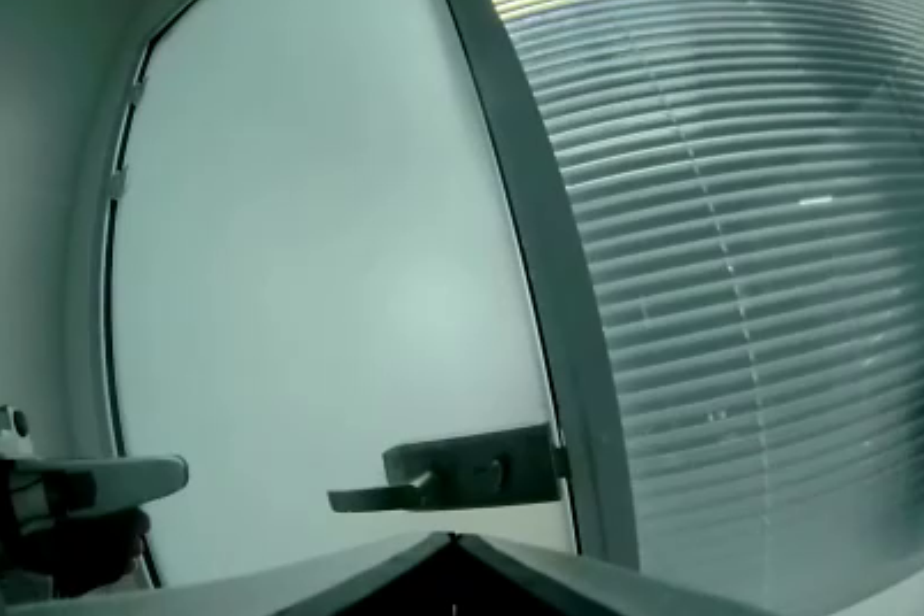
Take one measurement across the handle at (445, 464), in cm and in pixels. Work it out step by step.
Actual span ≈ 7.2 cm
Opposite edges: (443, 440), (451, 509)
Apparent span = √((451 − 443)² + (509 − 440)²) = 69 px
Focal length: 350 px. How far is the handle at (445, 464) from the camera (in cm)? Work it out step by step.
Distance from the camera = focal length × actual span ÷ apparent span = 350 × 7.2 ÷ 69 = 36.5 cm
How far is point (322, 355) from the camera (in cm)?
41.2
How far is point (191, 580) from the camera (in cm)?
50.9
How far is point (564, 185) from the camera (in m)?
0.314
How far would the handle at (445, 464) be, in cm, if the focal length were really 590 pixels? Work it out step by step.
Distance from the camera = focal length × actual span ÷ apparent span = 590 × 7.2 ÷ 69 = 61.6 cm
